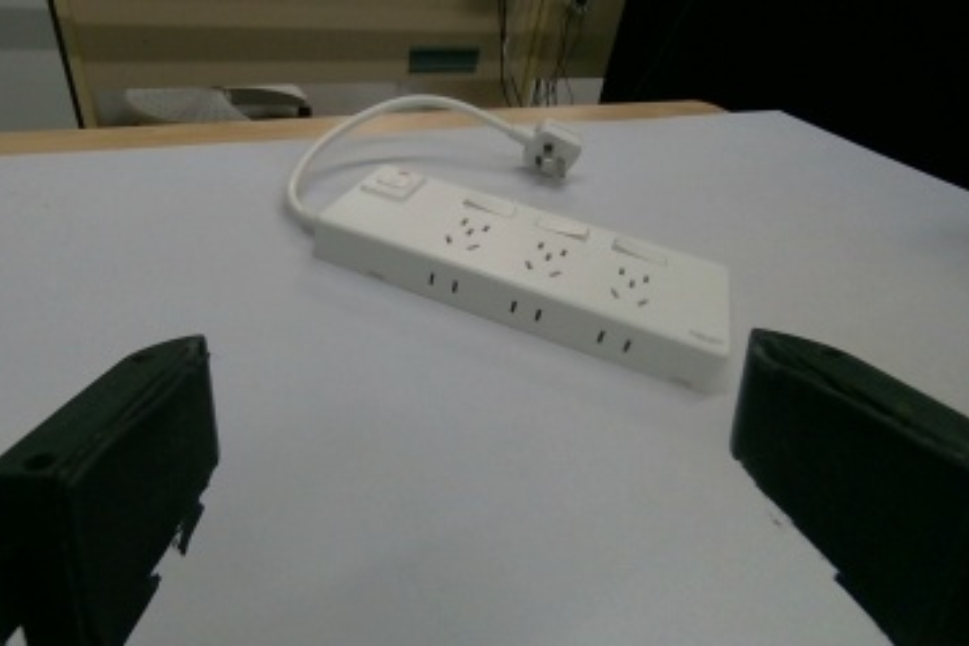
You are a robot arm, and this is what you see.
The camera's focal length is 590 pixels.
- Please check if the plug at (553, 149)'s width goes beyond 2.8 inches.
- no
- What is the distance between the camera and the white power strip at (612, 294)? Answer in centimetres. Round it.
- 29 centimetres
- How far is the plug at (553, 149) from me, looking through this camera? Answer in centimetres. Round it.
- 43 centimetres
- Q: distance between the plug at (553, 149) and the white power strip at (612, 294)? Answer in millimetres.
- 179 millimetres
